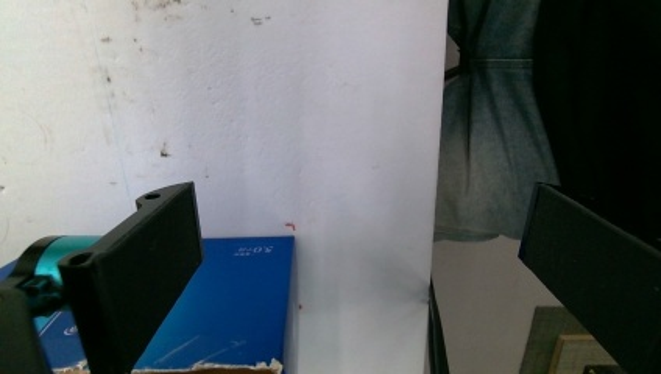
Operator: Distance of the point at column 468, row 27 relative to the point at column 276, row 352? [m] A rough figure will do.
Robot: 0.40m
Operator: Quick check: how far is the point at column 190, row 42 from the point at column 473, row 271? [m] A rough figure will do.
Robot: 1.09m
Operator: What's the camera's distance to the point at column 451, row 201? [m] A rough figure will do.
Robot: 0.40m
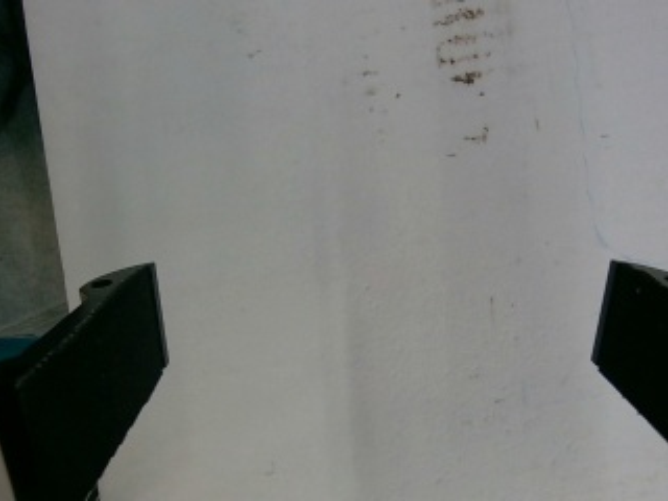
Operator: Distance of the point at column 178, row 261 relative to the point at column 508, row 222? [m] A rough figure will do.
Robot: 0.19m
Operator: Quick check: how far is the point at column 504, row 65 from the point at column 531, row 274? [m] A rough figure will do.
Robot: 0.12m
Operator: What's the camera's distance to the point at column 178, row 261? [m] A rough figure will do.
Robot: 0.25m
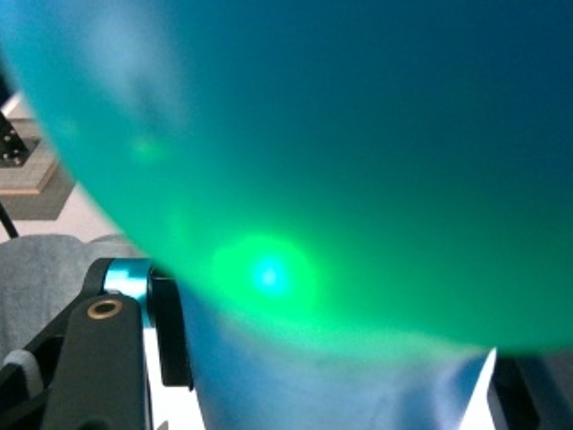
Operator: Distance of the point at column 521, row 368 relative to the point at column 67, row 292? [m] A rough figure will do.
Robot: 0.36m
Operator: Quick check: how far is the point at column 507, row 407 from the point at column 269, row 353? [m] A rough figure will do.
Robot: 0.04m
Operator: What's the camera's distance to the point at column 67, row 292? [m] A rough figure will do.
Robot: 0.33m
